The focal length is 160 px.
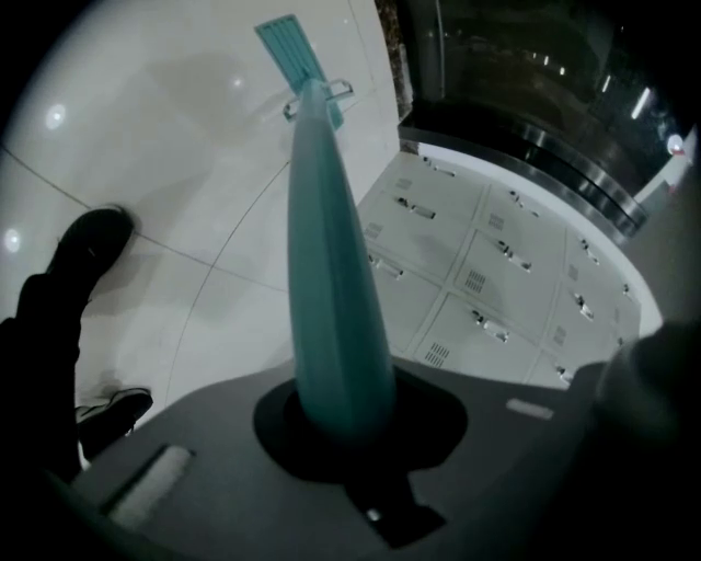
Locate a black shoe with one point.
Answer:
(92, 237)

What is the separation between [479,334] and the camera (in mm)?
459

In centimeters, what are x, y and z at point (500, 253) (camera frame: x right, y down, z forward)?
(55.7, -9.7, 50.1)

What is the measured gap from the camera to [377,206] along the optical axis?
0.69m

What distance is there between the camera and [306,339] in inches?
2.83

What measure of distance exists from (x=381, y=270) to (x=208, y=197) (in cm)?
55.6

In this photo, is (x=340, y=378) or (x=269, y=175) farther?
(x=269, y=175)

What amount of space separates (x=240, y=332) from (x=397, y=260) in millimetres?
629

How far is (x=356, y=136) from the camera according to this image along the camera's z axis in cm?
47.7

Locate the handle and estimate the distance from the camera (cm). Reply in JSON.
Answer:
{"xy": [329, 275], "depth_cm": 7.8}

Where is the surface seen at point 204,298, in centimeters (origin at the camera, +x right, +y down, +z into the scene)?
(-38.8, 5.1, 34.5)

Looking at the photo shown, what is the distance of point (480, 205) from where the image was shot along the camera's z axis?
1.856 ft

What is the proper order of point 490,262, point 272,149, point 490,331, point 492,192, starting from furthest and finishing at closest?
point 492,192 → point 490,262 → point 490,331 → point 272,149

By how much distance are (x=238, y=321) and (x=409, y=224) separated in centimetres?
72.4

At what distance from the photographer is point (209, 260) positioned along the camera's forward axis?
0.32 metres

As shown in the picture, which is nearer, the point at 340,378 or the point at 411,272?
the point at 340,378

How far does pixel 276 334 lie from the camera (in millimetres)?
695

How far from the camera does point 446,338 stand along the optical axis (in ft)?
1.60

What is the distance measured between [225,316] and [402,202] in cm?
77.3
